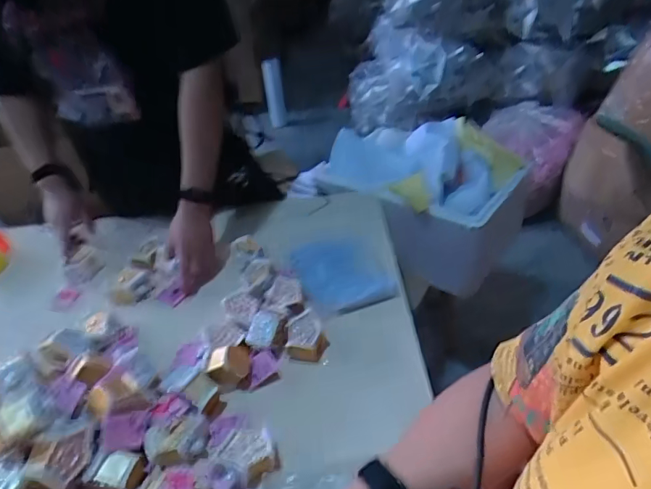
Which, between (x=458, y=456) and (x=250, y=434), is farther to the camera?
(x=250, y=434)

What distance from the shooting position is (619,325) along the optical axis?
24.5 cm

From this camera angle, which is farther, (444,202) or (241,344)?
(444,202)

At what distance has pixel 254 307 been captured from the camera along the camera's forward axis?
843 mm

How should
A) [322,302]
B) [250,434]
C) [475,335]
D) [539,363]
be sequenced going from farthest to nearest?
[475,335]
[322,302]
[250,434]
[539,363]

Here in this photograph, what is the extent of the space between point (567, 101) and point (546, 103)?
243 mm

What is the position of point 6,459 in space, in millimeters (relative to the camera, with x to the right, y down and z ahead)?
(-403, 271, 581)

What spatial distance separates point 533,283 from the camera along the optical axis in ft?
6.175

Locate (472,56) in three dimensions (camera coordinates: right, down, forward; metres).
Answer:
(0.812, -1.037, 2.547)

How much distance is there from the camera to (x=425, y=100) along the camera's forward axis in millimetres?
2694

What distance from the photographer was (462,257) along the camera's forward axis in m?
1.165

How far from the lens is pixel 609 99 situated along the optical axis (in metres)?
1.637

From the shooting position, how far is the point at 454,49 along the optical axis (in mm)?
2502

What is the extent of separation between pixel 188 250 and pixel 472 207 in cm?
70.6

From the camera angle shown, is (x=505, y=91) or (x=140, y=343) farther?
(x=505, y=91)

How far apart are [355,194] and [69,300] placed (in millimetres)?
700

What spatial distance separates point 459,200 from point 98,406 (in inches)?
38.11

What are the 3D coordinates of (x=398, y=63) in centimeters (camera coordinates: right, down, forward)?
(41.8, -103.8, 264.3)

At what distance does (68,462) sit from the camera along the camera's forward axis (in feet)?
1.902

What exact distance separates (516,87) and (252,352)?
2419mm

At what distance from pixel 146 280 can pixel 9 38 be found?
0.519 metres

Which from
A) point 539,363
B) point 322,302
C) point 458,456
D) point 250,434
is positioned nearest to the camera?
point 539,363

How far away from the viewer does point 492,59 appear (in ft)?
8.473
